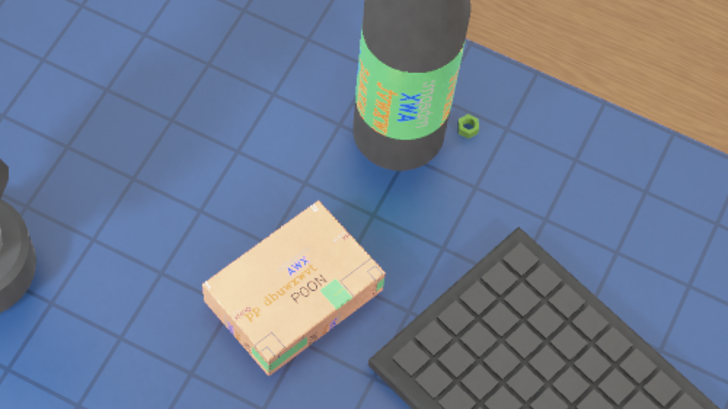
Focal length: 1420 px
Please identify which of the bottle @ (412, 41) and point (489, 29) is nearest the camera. The bottle @ (412, 41).
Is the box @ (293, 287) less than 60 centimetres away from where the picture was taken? No.
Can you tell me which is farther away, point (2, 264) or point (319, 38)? Point (319, 38).
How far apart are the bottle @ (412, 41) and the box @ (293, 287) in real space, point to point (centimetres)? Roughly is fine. 16 centimetres.
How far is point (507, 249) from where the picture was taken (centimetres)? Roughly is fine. 87 centimetres.
